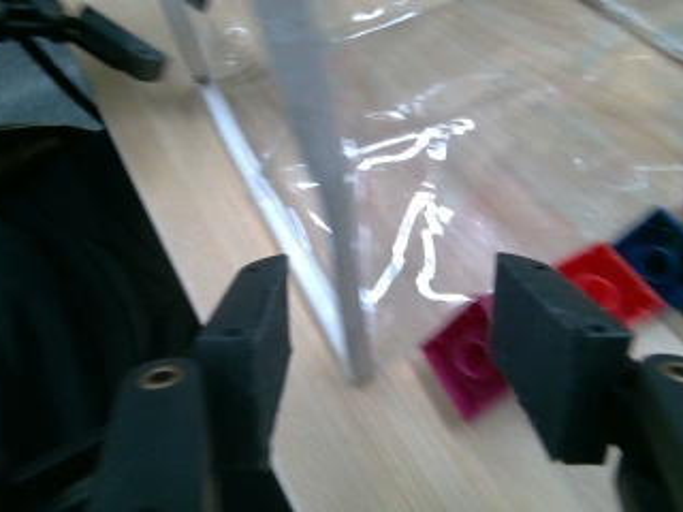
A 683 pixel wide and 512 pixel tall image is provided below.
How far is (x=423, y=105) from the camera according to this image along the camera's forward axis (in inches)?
9.77

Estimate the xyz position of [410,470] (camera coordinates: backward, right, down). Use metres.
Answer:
(-0.157, 0.024, 0.073)

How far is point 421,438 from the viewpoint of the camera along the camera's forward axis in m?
0.16

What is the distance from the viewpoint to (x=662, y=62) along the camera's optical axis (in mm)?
250

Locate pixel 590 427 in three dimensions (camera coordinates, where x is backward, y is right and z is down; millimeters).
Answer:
(-73, 40, 27)

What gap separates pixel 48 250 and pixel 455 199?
23.6 cm

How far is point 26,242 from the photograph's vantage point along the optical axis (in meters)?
0.27

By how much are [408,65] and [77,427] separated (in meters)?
0.25

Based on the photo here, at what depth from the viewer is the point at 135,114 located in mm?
265

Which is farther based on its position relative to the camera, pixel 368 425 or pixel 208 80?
pixel 208 80

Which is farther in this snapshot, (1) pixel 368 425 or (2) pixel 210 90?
(2) pixel 210 90

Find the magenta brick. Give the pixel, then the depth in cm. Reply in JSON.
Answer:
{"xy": [472, 357], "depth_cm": 15.9}

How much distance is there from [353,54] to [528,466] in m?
0.23

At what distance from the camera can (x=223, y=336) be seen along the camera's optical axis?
0.233ft

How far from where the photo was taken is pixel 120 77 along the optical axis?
0.28 meters

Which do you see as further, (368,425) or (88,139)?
(88,139)

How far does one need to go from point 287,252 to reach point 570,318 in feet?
0.48

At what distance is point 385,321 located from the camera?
186 mm
